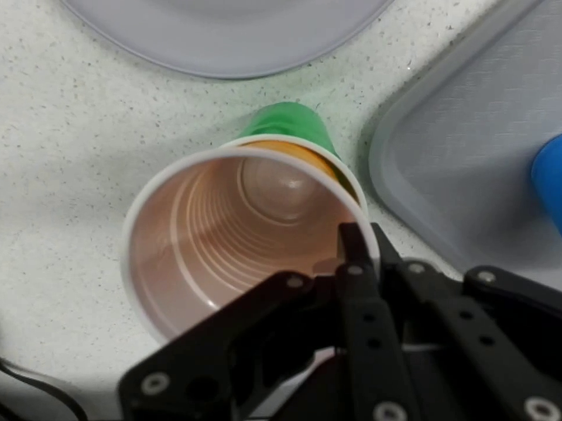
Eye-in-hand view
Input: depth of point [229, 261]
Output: 8.2 inches
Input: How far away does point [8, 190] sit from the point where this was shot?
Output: 14.5 inches
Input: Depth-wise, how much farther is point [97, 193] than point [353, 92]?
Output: 2.5 inches
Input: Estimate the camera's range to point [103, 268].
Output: 16.0 inches
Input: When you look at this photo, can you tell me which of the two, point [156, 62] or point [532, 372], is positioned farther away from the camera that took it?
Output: point [156, 62]
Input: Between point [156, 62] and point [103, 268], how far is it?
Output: 8.4 inches
